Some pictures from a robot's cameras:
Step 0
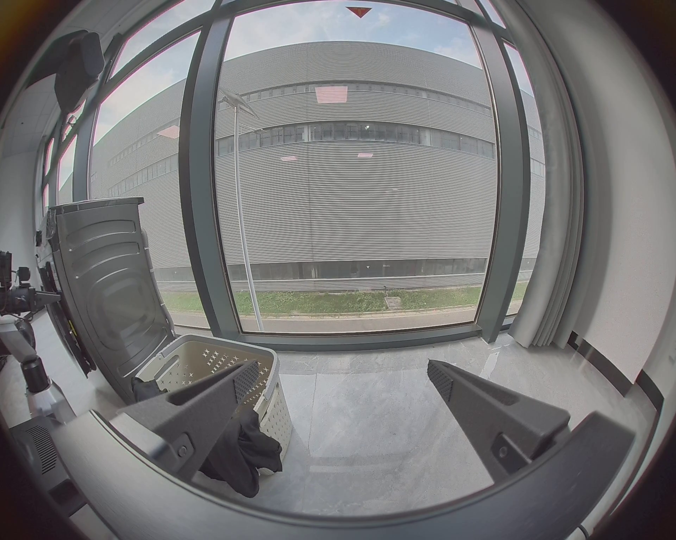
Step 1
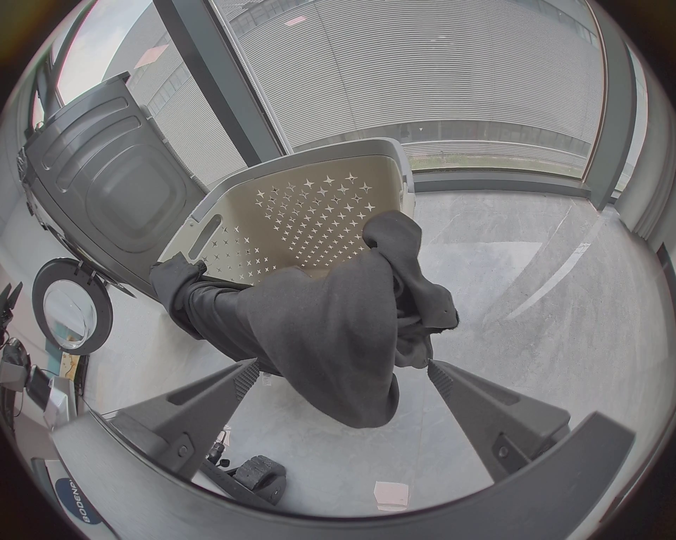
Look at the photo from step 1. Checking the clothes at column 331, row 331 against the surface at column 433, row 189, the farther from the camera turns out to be the surface at column 433, row 189.
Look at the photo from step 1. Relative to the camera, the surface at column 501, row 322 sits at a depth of 0.329 metres.
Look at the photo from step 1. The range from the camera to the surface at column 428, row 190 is 0.630 metres.
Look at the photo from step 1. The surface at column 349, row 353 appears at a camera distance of 0.087 metres.
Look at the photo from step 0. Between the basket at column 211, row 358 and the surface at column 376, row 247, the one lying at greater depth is the surface at column 376, row 247.
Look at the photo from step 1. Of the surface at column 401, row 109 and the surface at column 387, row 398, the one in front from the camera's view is the surface at column 387, row 398.
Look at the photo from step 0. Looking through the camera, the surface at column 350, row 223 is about 0.790 metres away.
